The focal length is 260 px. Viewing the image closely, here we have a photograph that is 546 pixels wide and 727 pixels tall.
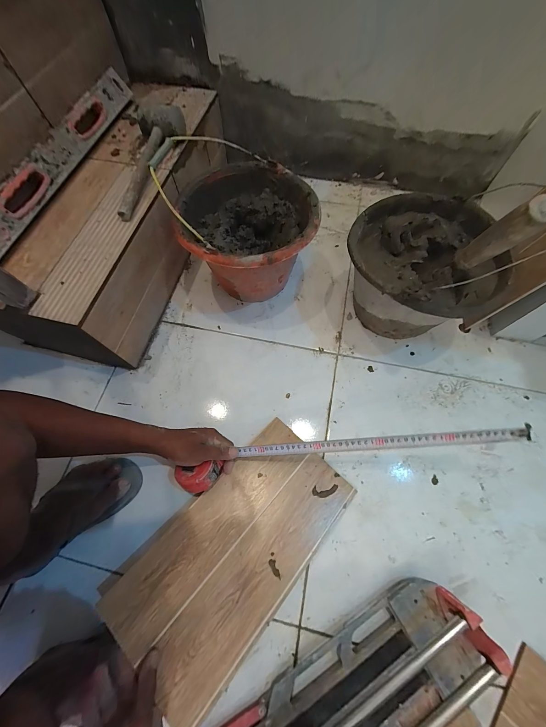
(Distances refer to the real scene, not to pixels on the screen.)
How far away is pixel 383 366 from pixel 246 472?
376mm

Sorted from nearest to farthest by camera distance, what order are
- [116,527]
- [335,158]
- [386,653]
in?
[386,653] < [116,527] < [335,158]

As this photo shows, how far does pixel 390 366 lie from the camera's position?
59.5 centimetres

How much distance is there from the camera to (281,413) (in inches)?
22.08

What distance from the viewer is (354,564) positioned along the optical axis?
454 millimetres

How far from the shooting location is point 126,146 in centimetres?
60.8

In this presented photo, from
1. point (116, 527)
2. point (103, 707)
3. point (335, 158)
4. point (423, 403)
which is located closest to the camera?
point (103, 707)

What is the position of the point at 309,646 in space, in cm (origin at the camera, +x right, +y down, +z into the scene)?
(5.8, 45.3, 41.7)

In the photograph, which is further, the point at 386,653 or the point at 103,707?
the point at 386,653

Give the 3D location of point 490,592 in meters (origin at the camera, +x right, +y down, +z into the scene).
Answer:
(0.365, 0.384, 0.437)

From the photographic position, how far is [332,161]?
0.802m

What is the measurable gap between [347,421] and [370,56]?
0.904 meters

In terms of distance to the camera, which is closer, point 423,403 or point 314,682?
point 314,682

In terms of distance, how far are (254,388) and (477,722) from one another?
0.601m

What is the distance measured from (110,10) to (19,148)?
15.26 inches

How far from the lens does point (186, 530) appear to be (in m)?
0.436

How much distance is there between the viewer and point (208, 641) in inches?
14.76

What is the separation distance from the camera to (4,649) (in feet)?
1.371

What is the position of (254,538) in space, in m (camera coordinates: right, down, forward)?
(-0.031, 0.295, 0.440)

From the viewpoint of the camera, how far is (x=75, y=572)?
45.8 cm

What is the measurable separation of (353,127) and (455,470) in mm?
892

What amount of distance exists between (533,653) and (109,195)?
1.084 meters

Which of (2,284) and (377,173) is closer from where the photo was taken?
(2,284)
